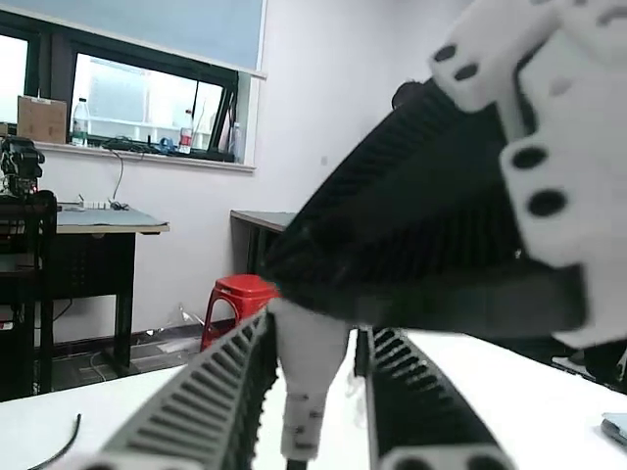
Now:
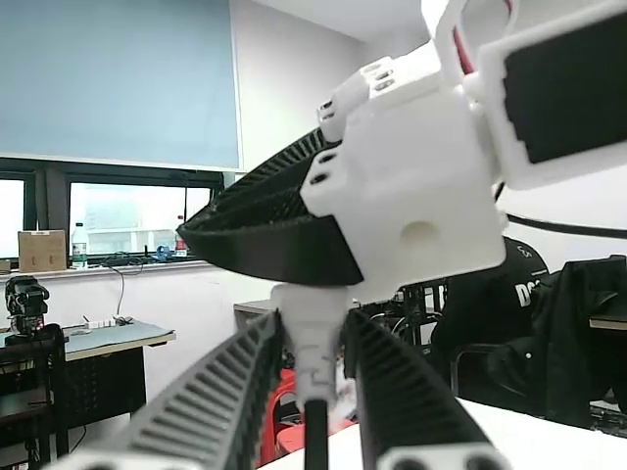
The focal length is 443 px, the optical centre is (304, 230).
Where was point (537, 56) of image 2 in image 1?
out of view
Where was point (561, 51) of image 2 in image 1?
out of view
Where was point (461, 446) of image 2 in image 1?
on the gripper
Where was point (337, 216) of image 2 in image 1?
moved
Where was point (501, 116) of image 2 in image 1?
out of view
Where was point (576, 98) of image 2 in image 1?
out of view
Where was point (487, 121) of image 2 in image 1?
out of view
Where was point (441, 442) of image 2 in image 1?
on the gripper
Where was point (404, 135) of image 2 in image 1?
out of view
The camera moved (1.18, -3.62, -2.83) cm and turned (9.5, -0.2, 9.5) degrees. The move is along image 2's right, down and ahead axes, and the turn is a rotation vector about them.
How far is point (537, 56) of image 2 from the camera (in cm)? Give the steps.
Same point in image 1: out of view, so can't triangulate
Estimated depth ≈ 9.4 cm
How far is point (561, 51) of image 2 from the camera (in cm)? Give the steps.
Same point in image 1: out of view, so can't triangulate
Estimated depth ≈ 9.2 cm
